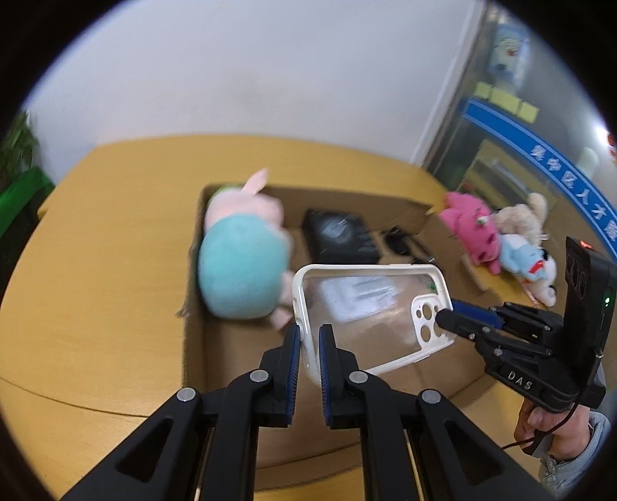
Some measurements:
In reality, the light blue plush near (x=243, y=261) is 8.8cm wide.
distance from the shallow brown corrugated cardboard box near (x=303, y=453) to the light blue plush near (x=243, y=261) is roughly 19.6cm
